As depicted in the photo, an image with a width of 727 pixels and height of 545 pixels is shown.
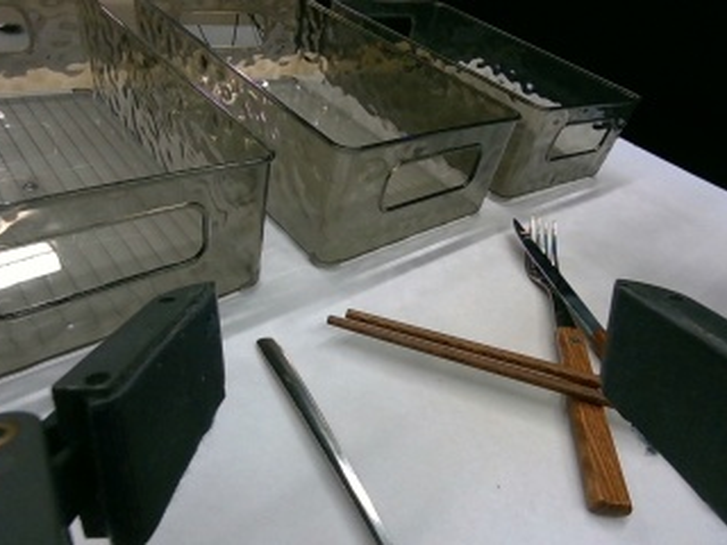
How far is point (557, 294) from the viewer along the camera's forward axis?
0.956 ft

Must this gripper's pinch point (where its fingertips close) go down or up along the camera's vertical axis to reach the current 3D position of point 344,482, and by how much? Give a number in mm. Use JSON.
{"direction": "down", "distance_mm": 73}

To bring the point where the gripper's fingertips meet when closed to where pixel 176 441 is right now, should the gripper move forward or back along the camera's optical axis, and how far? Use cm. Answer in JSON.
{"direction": "back", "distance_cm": 3.2}

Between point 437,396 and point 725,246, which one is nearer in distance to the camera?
point 437,396

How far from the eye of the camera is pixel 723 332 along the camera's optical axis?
0.247 feet

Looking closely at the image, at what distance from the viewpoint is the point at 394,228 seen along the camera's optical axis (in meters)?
0.301

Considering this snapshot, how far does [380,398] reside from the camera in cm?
22.2

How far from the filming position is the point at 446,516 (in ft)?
0.609

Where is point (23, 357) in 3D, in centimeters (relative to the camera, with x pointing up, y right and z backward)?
(-3.3, -13.2, -19.4)

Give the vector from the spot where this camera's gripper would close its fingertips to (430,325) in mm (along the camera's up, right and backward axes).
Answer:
(-21, 24, -151)

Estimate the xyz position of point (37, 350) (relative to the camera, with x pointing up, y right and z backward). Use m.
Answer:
(-0.031, -0.128, -0.196)

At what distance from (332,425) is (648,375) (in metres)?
0.146

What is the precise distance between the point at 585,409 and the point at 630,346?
0.154m

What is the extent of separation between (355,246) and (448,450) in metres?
0.126

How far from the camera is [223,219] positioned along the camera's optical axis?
0.713 ft

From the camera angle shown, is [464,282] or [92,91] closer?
[464,282]

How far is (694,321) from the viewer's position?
78 millimetres

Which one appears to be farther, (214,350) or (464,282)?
(464,282)

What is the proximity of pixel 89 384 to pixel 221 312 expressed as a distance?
183 mm

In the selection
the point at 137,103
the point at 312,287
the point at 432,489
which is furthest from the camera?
the point at 137,103

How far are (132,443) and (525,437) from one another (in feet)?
0.630

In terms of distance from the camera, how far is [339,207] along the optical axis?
0.257m

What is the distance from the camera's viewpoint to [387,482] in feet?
0.629

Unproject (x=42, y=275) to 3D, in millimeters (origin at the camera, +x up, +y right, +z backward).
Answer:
(-2, -153, -237)

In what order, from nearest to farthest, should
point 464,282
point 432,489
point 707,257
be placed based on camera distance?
point 432,489
point 464,282
point 707,257

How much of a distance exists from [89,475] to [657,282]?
369 millimetres

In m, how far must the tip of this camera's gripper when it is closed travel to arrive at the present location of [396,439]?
0.113
